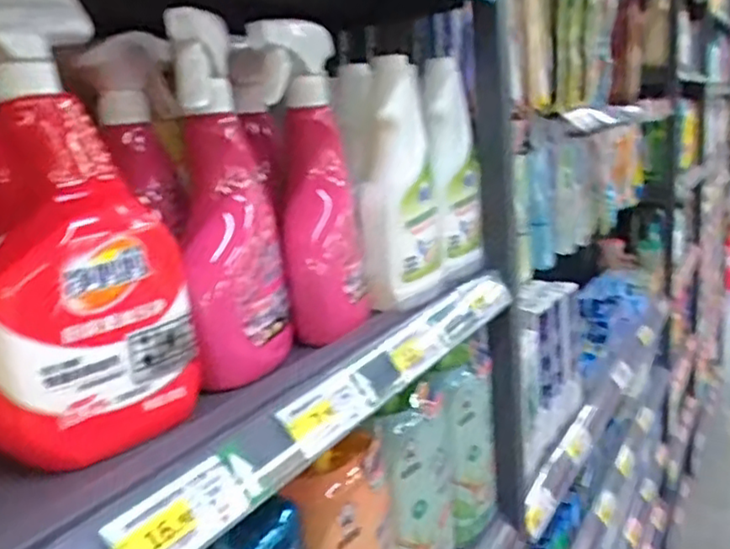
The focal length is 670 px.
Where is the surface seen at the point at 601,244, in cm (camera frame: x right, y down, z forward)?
(73.2, -9.2, 208.3)

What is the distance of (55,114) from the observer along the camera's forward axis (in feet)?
1.187

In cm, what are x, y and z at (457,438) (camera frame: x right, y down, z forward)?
(9.6, 17.1, 70.5)

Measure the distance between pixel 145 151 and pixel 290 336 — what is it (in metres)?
0.166

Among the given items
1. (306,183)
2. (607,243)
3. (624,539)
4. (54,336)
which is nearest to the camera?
(54,336)

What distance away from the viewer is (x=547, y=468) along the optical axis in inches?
38.59

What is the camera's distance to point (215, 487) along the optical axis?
366 mm

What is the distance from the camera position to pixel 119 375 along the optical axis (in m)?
0.368

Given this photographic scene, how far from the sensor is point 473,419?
73.2 centimetres

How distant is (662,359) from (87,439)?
2035mm

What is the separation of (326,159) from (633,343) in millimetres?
1367

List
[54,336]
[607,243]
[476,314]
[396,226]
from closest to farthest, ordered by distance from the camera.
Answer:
1. [54,336]
2. [396,226]
3. [476,314]
4. [607,243]

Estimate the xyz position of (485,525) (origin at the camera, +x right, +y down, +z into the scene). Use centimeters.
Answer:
(13.5, 28.0, 75.5)

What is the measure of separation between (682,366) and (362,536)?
2.413m

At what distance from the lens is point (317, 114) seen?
1.729 feet

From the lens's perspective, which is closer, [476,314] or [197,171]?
[197,171]

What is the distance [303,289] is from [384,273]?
9.1 cm

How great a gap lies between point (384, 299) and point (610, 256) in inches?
68.32

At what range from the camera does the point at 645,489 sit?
1.759 meters

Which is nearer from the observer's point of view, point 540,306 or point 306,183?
point 306,183

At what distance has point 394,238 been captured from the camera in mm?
590

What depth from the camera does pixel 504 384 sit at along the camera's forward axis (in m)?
0.837

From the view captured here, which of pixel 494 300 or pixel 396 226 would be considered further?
pixel 494 300
